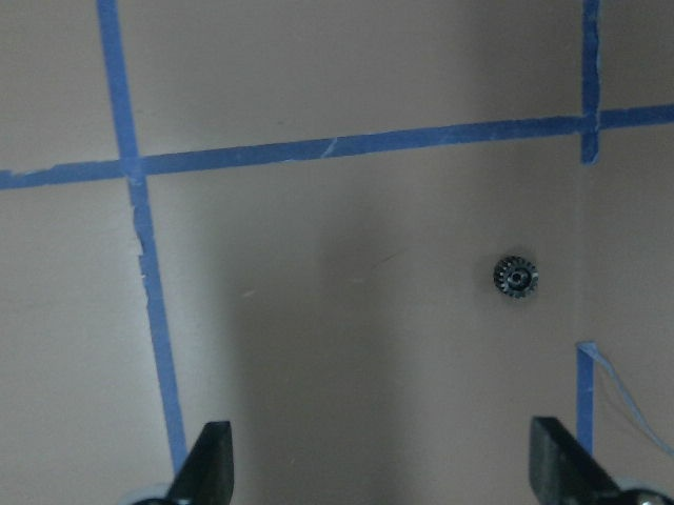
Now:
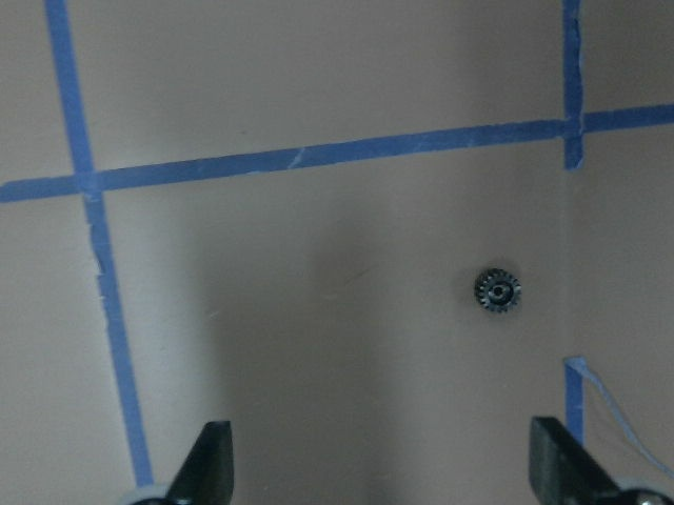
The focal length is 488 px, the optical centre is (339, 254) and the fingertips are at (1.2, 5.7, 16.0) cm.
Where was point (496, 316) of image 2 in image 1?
[514, 301]
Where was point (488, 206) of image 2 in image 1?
[508, 197]
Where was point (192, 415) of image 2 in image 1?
[224, 390]
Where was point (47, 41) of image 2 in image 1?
[98, 33]
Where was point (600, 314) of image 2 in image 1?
[612, 301]
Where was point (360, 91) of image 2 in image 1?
[390, 85]
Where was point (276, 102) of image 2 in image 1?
[311, 95]
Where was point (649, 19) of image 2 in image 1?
[663, 24]
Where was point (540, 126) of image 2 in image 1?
[558, 122]
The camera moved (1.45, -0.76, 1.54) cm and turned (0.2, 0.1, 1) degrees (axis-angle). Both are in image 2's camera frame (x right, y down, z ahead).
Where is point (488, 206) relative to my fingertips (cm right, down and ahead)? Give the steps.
Same point in image 1: (508, 197)
Lens distortion: small
Corrected for the turn = (508, 197) rotated by (-0.2, -0.1, -1) degrees = (506, 196)
Shift in x = 506 - 488 = 18 px
Pixels from centre = 506 - 339 = 167 px
Depth = (focal length * move right - pixels from centre * move ahead) / shift = (488 * 1.45 - 167 * 1.54) / 18 = (707.6 - 257.18) / 18 = 450.42 / 18 = 25.0 cm
Right of the camera = (x - centre x) * depth / focal length = (488 - 339) * 25.0 / 488 = 7.6 cm
Down from the camera = (y - centre y) * depth / focal length = (206 - 254) * 25.0 / 488 = -2.5 cm
From the fingertips = (right, down, depth) - fingertips = (7.6, -2.5, 25.0) - (1.2, 5.7, 16.0) = (6.4, -8.2, 9.0) cm
Between the fingers? no
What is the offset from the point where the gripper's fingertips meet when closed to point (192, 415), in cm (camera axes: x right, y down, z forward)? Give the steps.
Same point in image 1: (224, 390)
Lens distortion: small
Corrected for the turn = (224, 390) rotated by (-0.2, -0.1, -1) degrees = (225, 394)
Shift in x = 225 - 192 = 33 px
Pixels from centre = 225 - 339 = -114 px
Depth = (focal length * move right - pixels from centre * move ahead) / shift = (488 * 1.45 - (-114) * 1.54) / 33 = (707.6 - (-175.56)) / 33 = 883.16 / 33 = 26.8 cm
Right of the camera = (x - centre x) * depth / focal length = (192 - 339) * 26.8 / 488 = -8.1 cm
Down from the camera = (y - centre y) * depth / focal length = (415 - 254) * 26.8 / 488 = 8.8 cm
From the fingertips = (right, down, depth) - fingertips = (-8.1, 8.8, 26.8) - (1.2, 5.7, 16.0) = (-9.3, 3.1, 10.8) cm
Between the fingers? no
